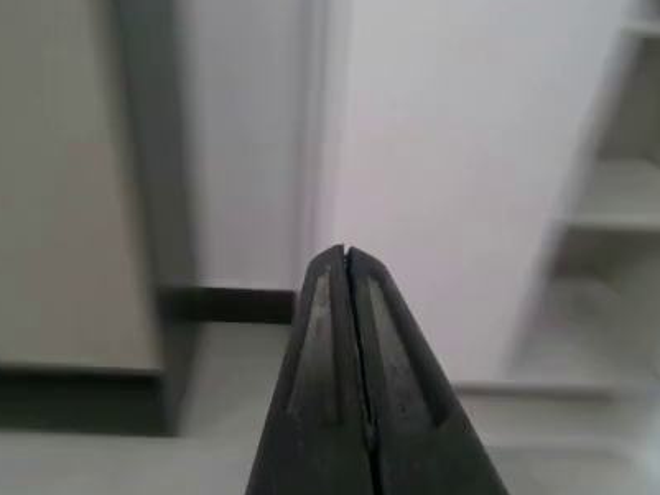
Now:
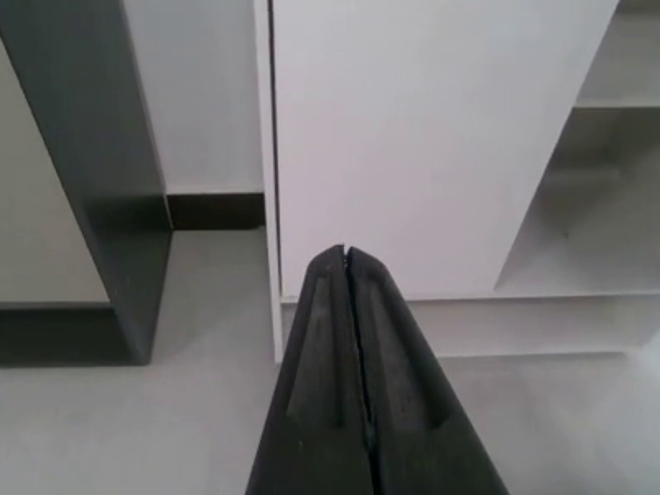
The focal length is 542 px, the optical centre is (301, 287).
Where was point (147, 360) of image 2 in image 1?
[176, 434]
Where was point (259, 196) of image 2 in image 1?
[290, 293]
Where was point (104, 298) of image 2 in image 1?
[151, 365]
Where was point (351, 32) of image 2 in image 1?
[392, 150]
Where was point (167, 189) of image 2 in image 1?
[204, 282]
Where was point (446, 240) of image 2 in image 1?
[462, 328]
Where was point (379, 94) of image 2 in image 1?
[411, 199]
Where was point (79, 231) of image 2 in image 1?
[146, 300]
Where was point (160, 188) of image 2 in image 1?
[196, 280]
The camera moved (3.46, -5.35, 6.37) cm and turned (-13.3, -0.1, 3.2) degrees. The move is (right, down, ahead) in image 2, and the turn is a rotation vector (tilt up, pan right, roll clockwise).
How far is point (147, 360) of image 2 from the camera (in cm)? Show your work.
Same point in image 1: (176, 434)
Lens distortion: small
Without the rotation = (176, 434) rotated by (13.3, 0.1, -3.2) degrees = (186, 311)
Disparity in y = 311 - 360 = -49 px
Pixels from centre = 311 - 287 = 24 px
Depth = (focal length · move down - pixels from centre · move ahead) / disparity = (542 · (-5.35) - 24 · 6.37) / (-49) = (-2899.7 - 152.88) / (-49) = -3052.58 / (-49) = 62.3 cm
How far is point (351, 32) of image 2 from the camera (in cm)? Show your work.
Same point in image 1: (392, 150)
Lens distortion: small
Without the rotation = (392, 150) rotated by (13.3, 0.1, -3.2) degrees = (389, -1)
Disparity in x = 389 - 351 = 38 px
Pixels from centre = 389 - 301 = 88 px
Depth = (focal length · move right - pixels from centre · move ahead) / disparity = (542 · 3.46 - 88 · 6.37) / 38 = (1875.32 - 560.56) / 38 = 1314.76 / 38 = 34.6 cm
